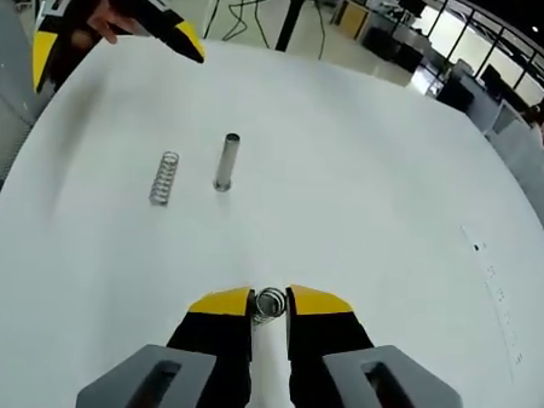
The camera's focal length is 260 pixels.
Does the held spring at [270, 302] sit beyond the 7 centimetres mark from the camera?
yep
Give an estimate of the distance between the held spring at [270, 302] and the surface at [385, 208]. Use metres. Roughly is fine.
It's about 0.20 metres.
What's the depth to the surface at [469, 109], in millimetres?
3087 millimetres.
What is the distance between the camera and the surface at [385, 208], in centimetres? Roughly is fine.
Approximately 28 centimetres.
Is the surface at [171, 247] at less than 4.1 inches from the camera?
nope
